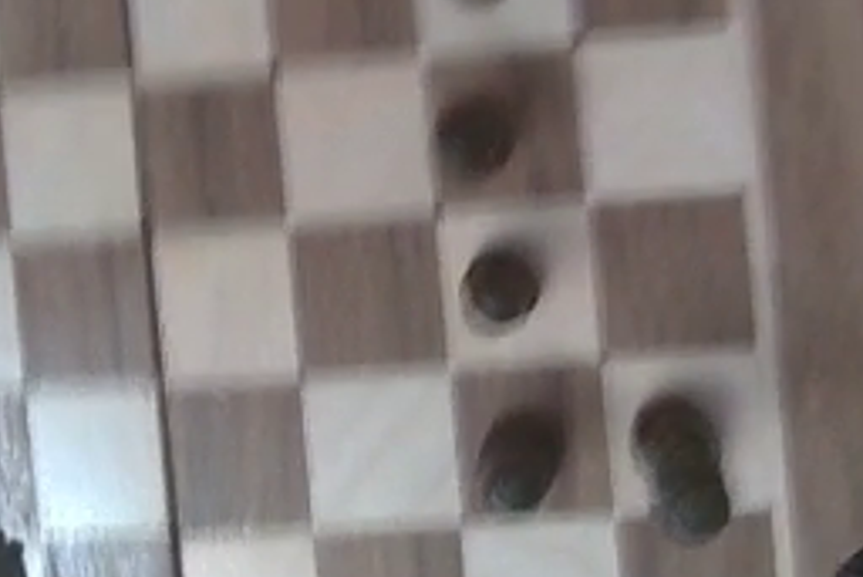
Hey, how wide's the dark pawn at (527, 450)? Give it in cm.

1.6cm

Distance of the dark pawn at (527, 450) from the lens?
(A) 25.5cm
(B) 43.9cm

A

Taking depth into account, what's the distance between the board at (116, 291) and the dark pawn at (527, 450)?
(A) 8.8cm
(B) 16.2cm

A

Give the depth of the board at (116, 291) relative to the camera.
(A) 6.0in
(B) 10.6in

B

